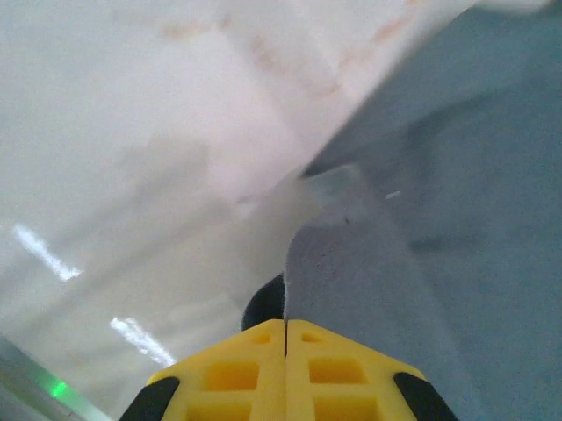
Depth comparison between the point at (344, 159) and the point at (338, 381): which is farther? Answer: The point at (344, 159).
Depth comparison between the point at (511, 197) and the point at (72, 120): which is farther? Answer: The point at (511, 197).
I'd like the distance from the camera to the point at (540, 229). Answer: 18.6cm.
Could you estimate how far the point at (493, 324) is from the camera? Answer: 18.7cm.
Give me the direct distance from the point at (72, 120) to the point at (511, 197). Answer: 20.4cm.
